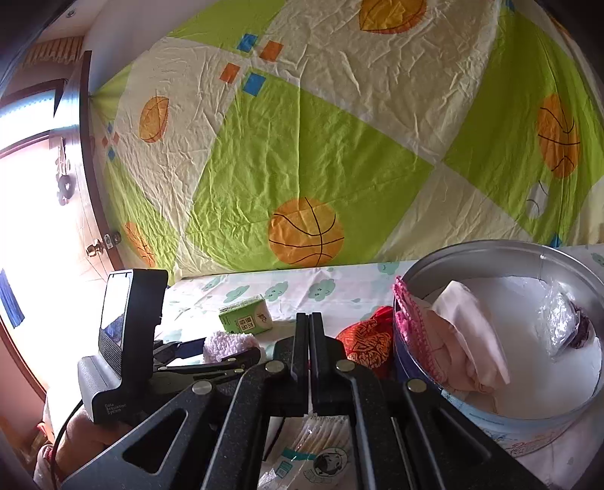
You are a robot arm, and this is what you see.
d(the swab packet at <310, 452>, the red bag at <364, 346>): 11.1 centimeters
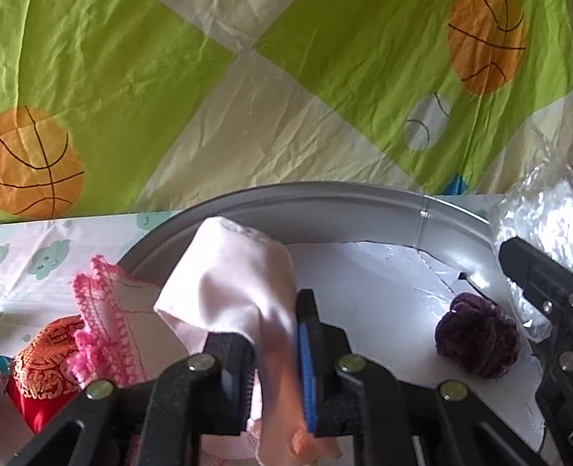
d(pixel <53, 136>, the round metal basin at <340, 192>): 29.0 centimeters
